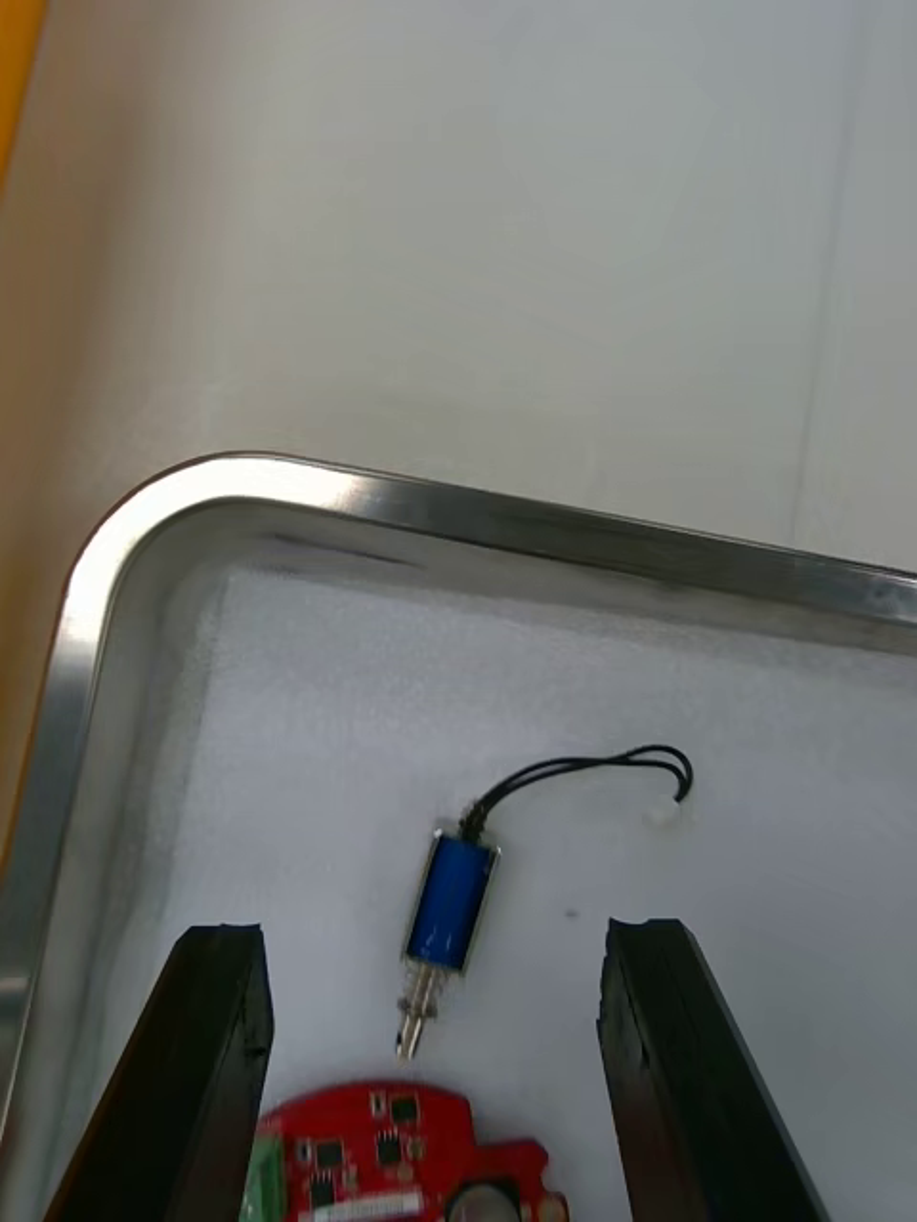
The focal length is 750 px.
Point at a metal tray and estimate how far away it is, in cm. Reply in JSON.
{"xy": [295, 694], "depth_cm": 18.2}
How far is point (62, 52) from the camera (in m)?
0.200
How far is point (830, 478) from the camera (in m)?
0.195
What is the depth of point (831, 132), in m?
0.205
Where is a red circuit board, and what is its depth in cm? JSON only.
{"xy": [381, 1152], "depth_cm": 16.9}
